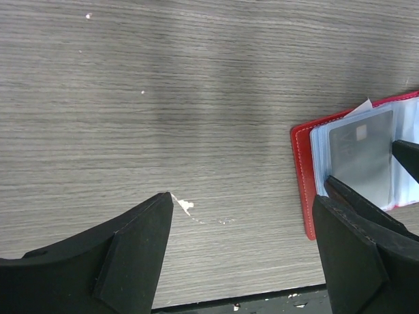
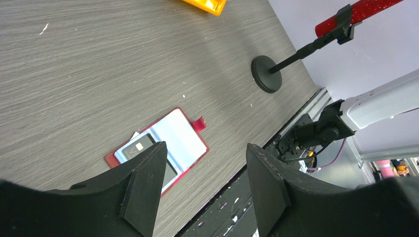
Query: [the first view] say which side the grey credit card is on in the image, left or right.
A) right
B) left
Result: A
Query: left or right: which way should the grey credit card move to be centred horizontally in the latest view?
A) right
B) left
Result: A
